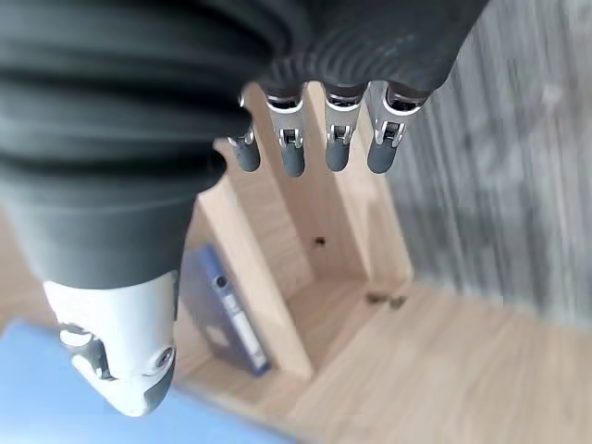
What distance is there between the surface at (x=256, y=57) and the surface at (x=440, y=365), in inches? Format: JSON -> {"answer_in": 23.8}
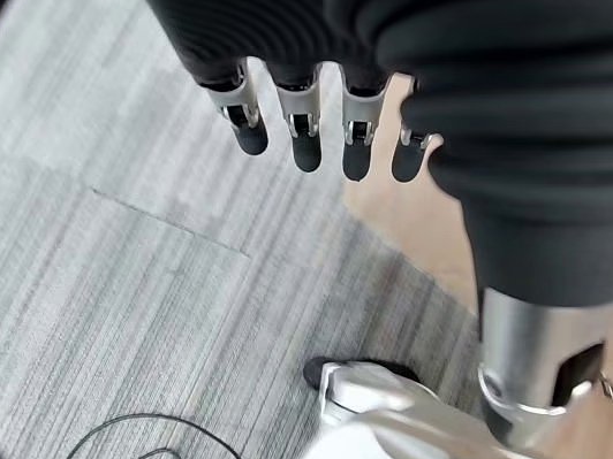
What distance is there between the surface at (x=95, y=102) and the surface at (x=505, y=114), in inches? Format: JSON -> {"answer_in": 32.3}
